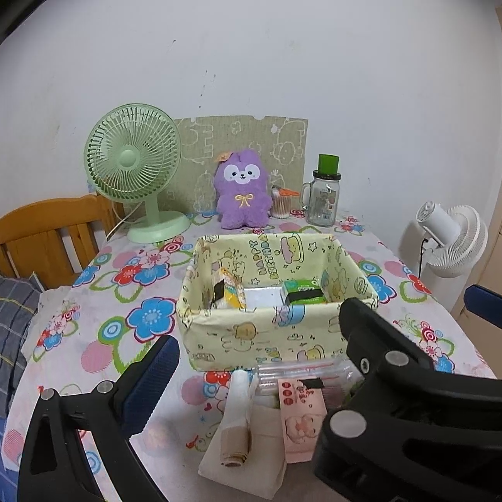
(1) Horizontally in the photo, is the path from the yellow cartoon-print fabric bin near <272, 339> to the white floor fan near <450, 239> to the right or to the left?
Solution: right
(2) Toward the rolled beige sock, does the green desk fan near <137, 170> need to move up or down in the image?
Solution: down
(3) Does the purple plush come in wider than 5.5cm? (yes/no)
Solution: Yes.
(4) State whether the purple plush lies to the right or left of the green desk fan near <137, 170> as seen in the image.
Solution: right
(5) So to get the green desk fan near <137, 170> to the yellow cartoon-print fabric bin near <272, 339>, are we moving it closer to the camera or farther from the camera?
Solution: closer
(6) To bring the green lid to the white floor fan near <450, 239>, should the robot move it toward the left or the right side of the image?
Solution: right
